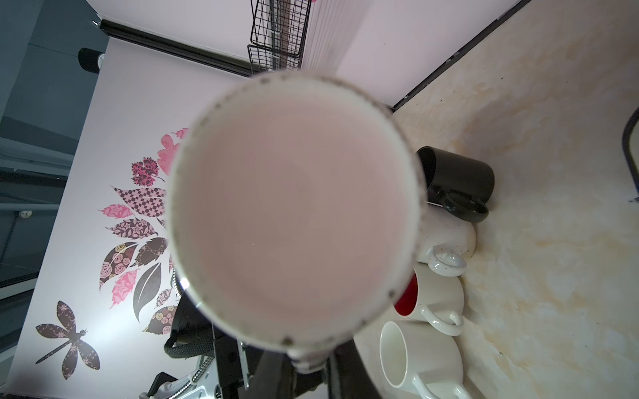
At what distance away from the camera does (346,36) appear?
556mm

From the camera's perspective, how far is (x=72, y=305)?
2.111 ft

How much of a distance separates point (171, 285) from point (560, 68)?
0.934 meters

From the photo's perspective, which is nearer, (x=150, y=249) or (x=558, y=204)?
(x=558, y=204)

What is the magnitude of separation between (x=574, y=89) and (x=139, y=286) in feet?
3.245

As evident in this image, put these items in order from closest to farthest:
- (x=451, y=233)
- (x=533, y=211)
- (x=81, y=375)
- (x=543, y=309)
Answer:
(x=543, y=309)
(x=533, y=211)
(x=451, y=233)
(x=81, y=375)

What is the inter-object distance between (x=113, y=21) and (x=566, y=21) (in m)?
1.037

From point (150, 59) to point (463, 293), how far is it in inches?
38.71

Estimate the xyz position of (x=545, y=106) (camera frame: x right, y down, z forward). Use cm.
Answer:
(29.9, -9.8, 28.3)

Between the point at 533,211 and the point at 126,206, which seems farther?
the point at 126,206

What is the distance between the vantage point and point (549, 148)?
0.884ft

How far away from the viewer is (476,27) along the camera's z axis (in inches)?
17.31

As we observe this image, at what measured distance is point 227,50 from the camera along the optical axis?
686mm

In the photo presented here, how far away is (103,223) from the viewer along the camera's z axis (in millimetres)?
665

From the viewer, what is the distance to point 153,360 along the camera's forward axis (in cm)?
66.3

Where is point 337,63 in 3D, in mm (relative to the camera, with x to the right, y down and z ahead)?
(80, -344, 651)

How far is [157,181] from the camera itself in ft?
2.276

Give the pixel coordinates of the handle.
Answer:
(308, 359)
